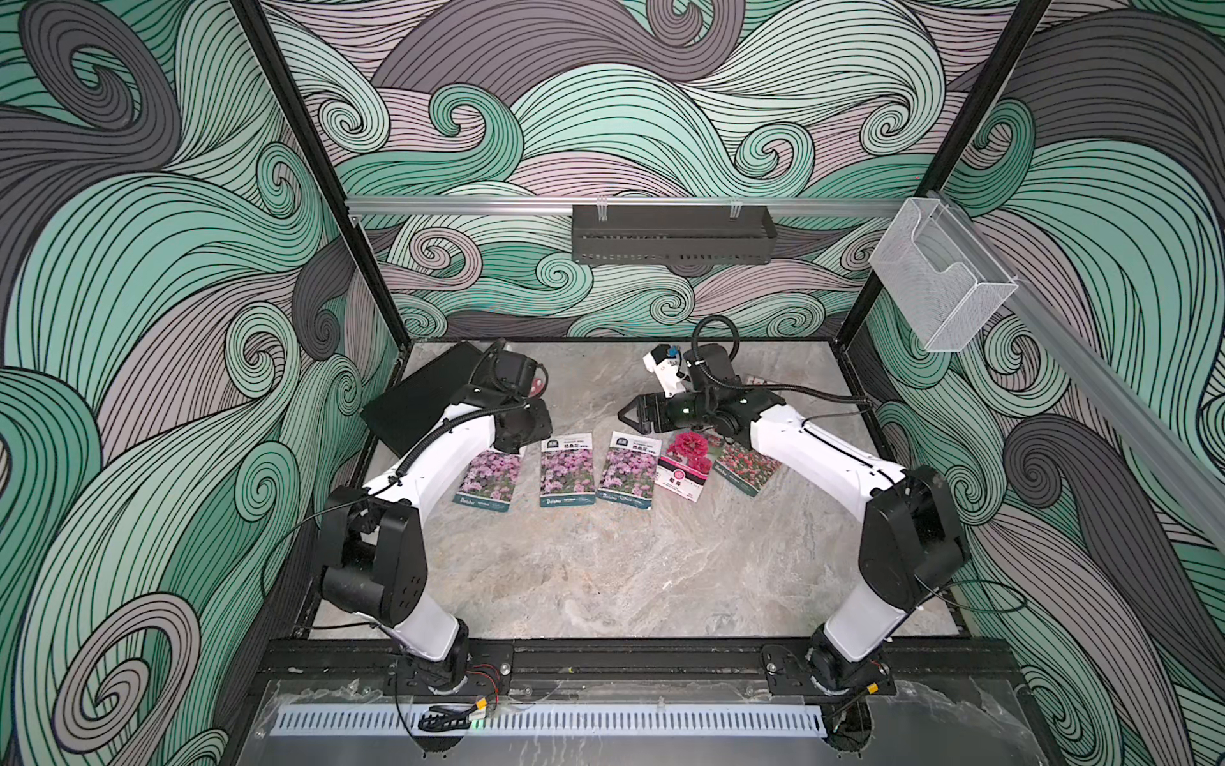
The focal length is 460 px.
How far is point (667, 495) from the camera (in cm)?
95.2
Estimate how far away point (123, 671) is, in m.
0.54
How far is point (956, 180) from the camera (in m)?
0.88
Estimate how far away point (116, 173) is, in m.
0.54
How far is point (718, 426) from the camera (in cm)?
65.9
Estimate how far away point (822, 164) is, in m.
0.92
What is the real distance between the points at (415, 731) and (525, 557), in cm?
29.5
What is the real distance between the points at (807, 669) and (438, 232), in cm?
109.0
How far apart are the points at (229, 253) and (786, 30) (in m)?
0.94
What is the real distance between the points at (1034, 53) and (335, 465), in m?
1.44
